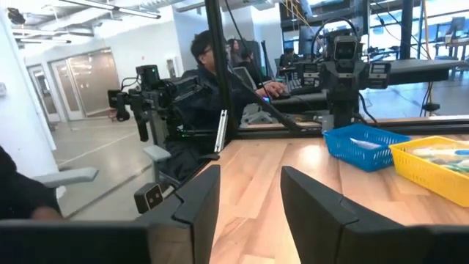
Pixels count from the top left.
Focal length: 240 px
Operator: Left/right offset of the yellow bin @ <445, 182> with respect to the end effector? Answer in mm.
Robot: 317 to the right
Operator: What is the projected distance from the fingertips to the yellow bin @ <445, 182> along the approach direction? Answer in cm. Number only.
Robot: 22.0
